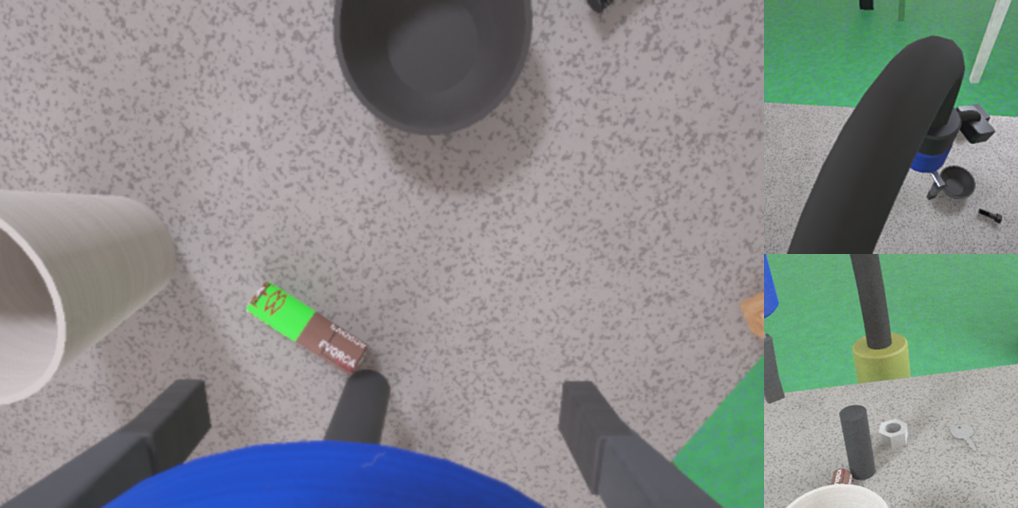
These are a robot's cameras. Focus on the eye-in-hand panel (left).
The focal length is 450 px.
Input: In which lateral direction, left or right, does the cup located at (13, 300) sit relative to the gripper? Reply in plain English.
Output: The side of the gripper that the cup located at (13, 300) is on is the left.
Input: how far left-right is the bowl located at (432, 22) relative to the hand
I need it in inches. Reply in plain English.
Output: I need to move sideways to line up with the bowl located at (432, 22), and the move is 0.6 inches to the right.
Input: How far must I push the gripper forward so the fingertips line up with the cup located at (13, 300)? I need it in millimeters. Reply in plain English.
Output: Along where the gripper points, the separation between its tips and the cup located at (13, 300) is 105 millimeters.
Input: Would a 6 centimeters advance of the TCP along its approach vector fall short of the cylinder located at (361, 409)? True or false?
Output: True
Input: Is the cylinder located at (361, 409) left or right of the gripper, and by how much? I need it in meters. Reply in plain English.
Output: Measured left/right from the fingertips, the cylinder located at (361, 409) sits 0.021 meters to the left.
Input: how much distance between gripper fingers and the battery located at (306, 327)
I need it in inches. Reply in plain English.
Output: The separation between the fingertips and the battery located at (306, 327) measures 5.5 inches.
